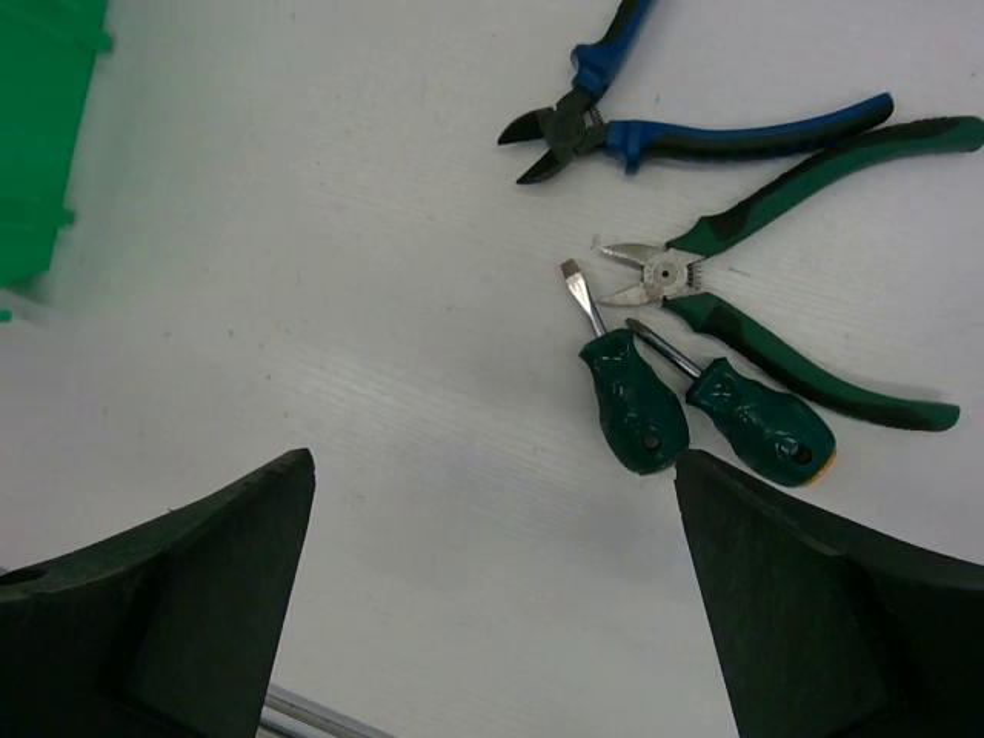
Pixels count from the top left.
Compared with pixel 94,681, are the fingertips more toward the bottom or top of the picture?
Top
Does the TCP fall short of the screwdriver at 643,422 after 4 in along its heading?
Nope
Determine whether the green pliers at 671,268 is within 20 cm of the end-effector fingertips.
Yep
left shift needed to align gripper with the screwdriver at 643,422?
Nope
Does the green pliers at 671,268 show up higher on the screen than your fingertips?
Yep
